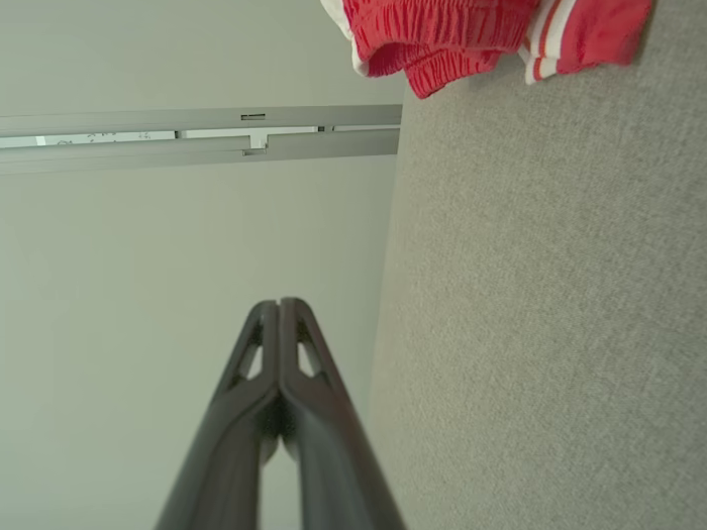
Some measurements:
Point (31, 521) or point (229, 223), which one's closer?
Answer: Point (229, 223), it seems.
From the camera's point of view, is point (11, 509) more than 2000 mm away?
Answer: nope
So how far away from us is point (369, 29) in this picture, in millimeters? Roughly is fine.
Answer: Around 228 mm.
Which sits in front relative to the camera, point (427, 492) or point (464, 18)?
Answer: The nearer one is point (464, 18).
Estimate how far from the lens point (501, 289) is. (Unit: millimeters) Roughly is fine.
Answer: It's about 272 mm away.
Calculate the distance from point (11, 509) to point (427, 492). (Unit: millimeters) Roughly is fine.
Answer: About 1085 mm.
